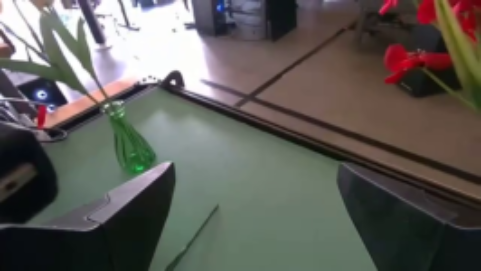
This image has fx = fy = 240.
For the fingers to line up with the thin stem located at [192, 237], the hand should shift 8 cm left.
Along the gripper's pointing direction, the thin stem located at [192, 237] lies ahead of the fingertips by 17 cm.
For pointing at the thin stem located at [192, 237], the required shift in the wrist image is down.
